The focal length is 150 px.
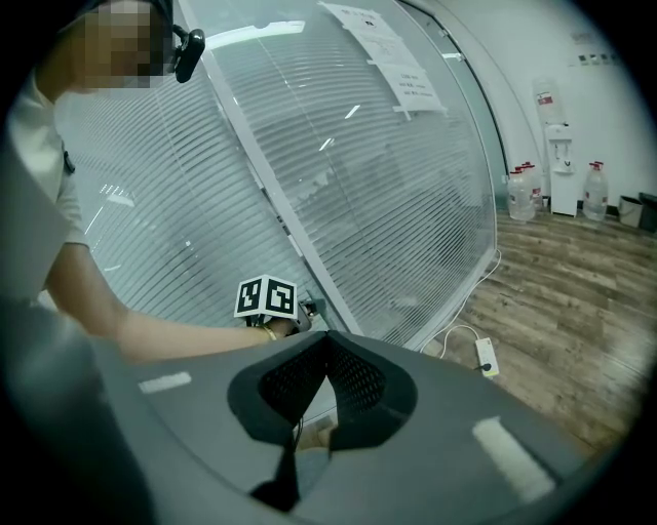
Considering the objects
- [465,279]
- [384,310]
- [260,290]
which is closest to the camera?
[260,290]

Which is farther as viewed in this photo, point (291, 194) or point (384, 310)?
point (384, 310)

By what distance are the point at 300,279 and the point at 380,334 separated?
43.3cm

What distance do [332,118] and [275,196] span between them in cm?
28.2

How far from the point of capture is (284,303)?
0.239 metres

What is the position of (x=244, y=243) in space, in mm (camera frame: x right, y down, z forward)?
(-211, -28, 363)

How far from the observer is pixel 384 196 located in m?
0.460

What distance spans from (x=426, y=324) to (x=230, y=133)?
1123 millimetres

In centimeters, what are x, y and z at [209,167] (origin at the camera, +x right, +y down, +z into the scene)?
(-28.8, -21.2, 29.2)

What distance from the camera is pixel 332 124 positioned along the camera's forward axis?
35.7 centimetres

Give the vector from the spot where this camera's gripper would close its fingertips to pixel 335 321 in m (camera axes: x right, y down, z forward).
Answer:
(0.031, 0.183, 0.413)

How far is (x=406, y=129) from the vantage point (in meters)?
0.427

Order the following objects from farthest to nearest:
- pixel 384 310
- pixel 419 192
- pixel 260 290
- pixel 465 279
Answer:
pixel 465 279
pixel 384 310
pixel 419 192
pixel 260 290

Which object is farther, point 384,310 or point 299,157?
point 384,310

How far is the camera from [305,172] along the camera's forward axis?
1.214 feet

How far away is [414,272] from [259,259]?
1.866 ft

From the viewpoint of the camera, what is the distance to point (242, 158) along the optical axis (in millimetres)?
316

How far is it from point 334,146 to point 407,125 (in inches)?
12.52

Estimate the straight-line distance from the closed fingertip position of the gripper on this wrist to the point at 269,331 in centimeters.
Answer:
17.4

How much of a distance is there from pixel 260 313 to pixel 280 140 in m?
0.392

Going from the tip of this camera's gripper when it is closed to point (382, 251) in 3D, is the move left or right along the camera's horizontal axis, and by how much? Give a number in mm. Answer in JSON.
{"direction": "right", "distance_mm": 188}

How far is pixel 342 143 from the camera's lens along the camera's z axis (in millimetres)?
379

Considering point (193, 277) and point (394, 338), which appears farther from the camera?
point (394, 338)

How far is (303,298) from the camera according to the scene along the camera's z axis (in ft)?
1.476

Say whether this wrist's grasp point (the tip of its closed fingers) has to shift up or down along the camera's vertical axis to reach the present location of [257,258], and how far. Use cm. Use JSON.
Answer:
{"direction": "up", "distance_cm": 4.2}

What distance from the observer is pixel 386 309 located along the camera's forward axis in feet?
1.877

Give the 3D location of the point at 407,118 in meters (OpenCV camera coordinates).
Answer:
(0.285, -0.495, 0.416)
